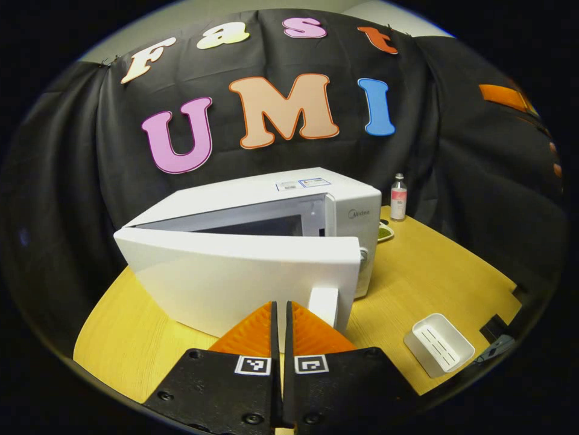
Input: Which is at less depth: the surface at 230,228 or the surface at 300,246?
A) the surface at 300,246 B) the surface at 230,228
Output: A
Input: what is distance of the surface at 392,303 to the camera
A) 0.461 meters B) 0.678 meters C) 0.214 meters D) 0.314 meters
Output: D
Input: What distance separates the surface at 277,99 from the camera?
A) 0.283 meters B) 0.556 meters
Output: B
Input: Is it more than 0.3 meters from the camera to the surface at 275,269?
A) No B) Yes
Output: A
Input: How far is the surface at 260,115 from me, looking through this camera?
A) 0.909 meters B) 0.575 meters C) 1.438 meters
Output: B
